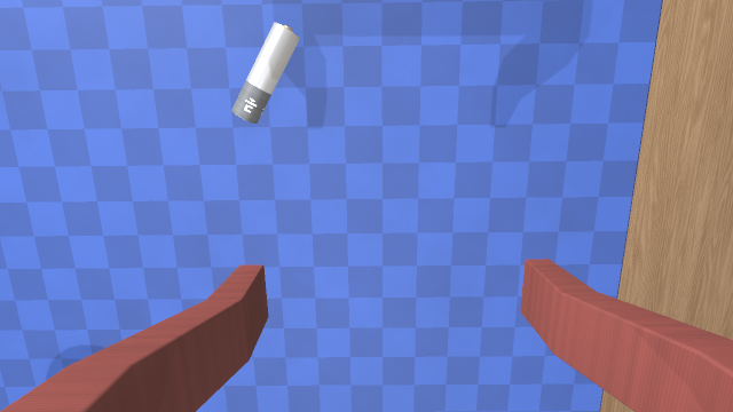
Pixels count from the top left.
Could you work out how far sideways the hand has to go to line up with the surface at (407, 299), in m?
I'd say 0.017 meters to the right.

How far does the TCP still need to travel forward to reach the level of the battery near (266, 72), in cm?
About 8.6 centimeters along the axis.

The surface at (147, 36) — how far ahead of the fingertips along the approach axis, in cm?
10.2 centimeters in the pointing direction.

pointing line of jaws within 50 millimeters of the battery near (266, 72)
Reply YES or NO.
NO.

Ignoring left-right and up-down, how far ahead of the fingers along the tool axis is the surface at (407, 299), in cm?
About 9.6 centimeters along the axis.

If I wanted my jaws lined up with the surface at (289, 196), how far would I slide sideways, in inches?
2.1 inches to the left or so.

